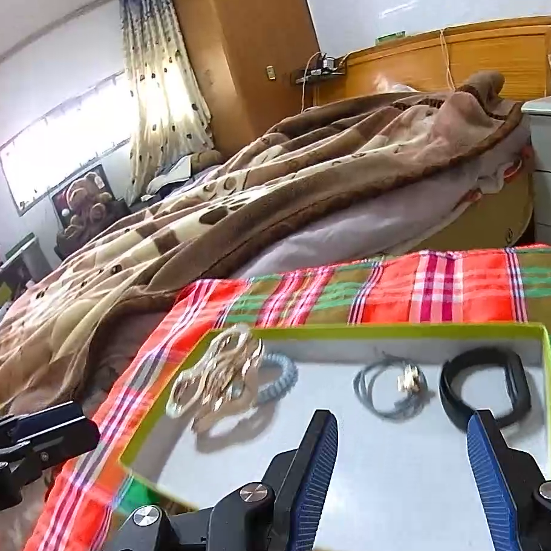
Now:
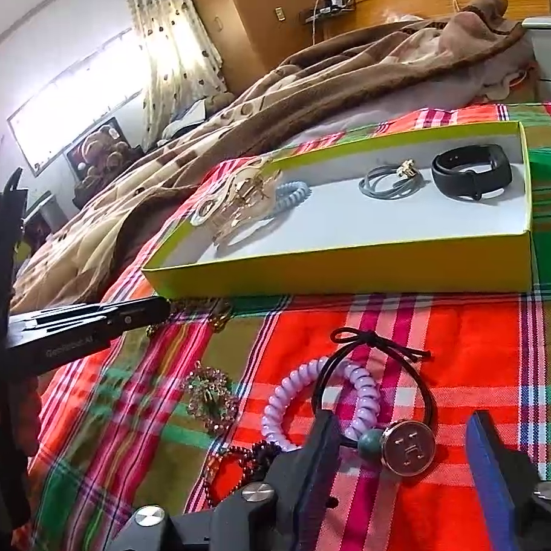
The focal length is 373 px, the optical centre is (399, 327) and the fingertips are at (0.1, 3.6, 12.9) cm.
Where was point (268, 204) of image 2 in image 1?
[250, 396]
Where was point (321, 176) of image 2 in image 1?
[309, 353]
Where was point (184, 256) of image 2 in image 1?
[161, 438]
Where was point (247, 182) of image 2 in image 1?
[225, 366]
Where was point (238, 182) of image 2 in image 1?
[214, 364]
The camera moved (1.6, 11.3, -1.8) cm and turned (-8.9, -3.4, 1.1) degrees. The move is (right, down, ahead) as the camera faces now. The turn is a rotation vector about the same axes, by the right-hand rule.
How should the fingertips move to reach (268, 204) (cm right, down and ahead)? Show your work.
Same point in image 1: (250, 396)
Lens distortion: too large to triangulate
Depth ≈ 28.3 cm
Right of the camera ≈ -10.8 cm
Down from the camera ≈ -10.2 cm
Offset = (right, down, depth) − fingertips = (-10.8, -10.2, 28.3) − (0.1, 3.6, 12.9) = (-10.9, -13.8, 15.4) cm
Between the fingers? no
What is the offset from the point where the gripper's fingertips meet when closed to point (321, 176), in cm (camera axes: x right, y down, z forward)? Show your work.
Same point in image 1: (309, 353)
Lens distortion: too large to triangulate
Depth ≈ 30.8 cm
Right of the camera ≈ -6.9 cm
Down from the camera ≈ -13.4 cm
Offset = (right, down, depth) − fingertips = (-6.9, -13.4, 30.8) − (0.1, 3.6, 12.9) = (-7.0, -17.0, 17.9) cm
Between the fingers? no
